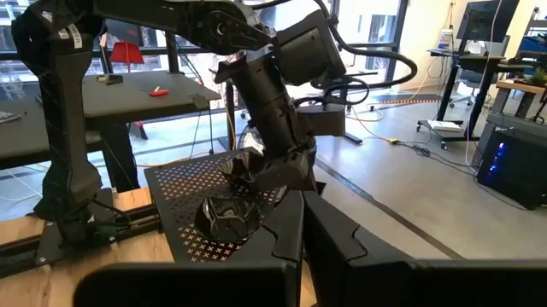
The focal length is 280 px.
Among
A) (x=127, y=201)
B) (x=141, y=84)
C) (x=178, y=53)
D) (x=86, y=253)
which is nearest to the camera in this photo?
(x=86, y=253)

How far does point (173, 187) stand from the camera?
463mm

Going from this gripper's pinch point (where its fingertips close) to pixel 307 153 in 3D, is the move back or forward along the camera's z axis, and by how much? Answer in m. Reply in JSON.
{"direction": "forward", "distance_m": 0.220}

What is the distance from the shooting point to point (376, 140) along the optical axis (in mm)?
3226

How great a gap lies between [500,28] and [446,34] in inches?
18.73

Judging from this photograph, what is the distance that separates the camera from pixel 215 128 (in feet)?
10.604

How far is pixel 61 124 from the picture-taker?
0.408 metres

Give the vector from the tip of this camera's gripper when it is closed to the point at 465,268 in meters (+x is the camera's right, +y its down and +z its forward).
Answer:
(0.013, -0.004, -0.074)

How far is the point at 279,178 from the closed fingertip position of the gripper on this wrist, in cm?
17.9

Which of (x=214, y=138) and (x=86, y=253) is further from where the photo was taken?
(x=214, y=138)

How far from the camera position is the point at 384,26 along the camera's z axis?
4.734m

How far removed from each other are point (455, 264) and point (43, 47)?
1.513 feet

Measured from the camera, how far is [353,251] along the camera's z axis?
0.199ft

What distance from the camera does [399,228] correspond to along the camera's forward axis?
1895mm

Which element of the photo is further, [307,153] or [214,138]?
[214,138]

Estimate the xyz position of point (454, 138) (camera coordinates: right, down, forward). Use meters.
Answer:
(1.935, -0.173, 3.041)

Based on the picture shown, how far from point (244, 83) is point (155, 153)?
261.4cm

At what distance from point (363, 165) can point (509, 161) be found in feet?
3.783

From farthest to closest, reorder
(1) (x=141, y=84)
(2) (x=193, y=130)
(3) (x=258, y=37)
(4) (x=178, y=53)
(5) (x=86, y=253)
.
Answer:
(2) (x=193, y=130) → (4) (x=178, y=53) → (1) (x=141, y=84) → (5) (x=86, y=253) → (3) (x=258, y=37)

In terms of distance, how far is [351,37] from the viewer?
15.016ft

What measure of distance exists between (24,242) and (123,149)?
0.430m

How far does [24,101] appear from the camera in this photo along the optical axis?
111.9cm

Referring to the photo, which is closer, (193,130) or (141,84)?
(141,84)

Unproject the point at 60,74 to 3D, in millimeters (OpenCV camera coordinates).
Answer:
(-293, -107, 369)

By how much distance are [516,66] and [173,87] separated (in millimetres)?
3027

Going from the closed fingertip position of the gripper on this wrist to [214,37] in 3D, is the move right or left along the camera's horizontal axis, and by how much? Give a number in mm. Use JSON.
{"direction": "left", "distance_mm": 78}

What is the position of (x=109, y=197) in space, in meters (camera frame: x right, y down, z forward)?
(-0.391, 0.100, 0.638)
